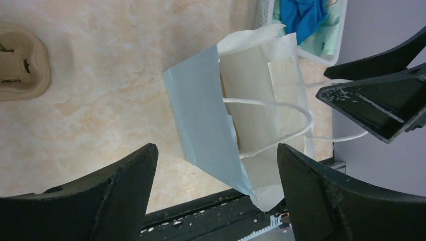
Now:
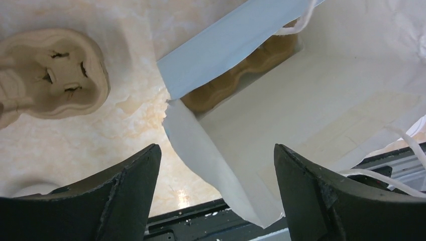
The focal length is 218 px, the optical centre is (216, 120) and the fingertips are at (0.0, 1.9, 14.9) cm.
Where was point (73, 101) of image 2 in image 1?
[10, 87]
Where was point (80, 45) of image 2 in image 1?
[29, 39]
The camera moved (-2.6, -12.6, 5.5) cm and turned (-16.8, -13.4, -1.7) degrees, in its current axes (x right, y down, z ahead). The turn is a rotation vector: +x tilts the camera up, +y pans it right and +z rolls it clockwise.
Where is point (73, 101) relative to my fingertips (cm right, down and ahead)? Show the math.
In image 1: (10, 87)
Lens distortion: small
Corrected for the turn = (10, 87) rotated by (16.8, 13.4, 1.7) degrees = (80, 23)
Shift in y = 23 - 101 = -78 px
Pixels from centre = 23 - 120 = -97 px
Depth = (focal length * move down - pixels from centre * move ahead) / shift = (218 * (-12.6) - (-97) * 5.5) / (-78) = (-2746.8 - (-533.5)) / (-78) = -2213.3 / (-78) = 28.4 cm
Right of the camera ≈ -18.9 cm
Down from the camera ≈ -2.5 cm
From the fingertips = (right, down, depth) - fingertips = (-18.9, -2.5, 28.4) - (0.0, 1.9, 14.9) = (-18.9, -4.4, 13.5) cm
Would closing now pinch that exact spot? no
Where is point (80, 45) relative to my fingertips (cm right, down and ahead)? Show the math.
In image 1: (29, 39)
Lens distortion: small
Corrected for the turn = (29, 39) rotated by (16.8, 13.4, 1.7) degrees = (86, -29)
Shift in y = -29 - 45 = -74 px
Pixels from centre = -29 - 120 = -149 px
Depth = (focal length * move down - pixels from centre * move ahead) / shift = (218 * (-12.6) - (-149) * 5.5) / (-74) = (-2746.8 - (-819.5)) / (-74) = -1927.3 / (-74) = 26.0 cm
Right of the camera ≈ -16.5 cm
Down from the camera ≈ -9.1 cm
From the fingertips = (right, down, depth) - fingertips = (-16.5, -9.1, 26.0) - (0.0, 1.9, 14.9) = (-16.5, -11.0, 11.1) cm
Would closing now pinch that exact spot? no
